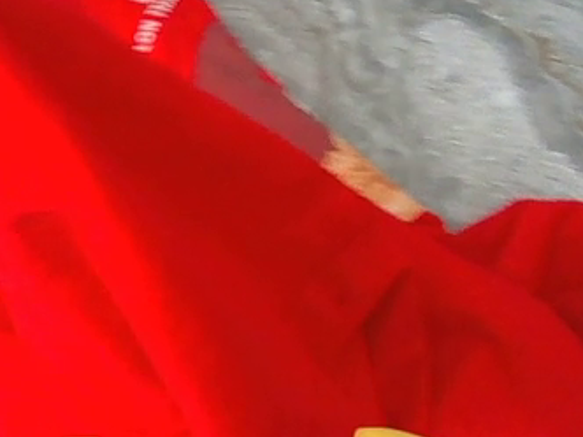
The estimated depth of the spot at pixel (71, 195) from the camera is 12.4 cm.
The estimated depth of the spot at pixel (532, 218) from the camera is 29.3 cm.
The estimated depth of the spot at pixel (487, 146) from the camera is 34.1 cm.
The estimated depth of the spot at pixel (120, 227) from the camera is 12.8 cm.
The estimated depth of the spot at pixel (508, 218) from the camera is 29.9 cm.
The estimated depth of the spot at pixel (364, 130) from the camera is 36.3 cm.
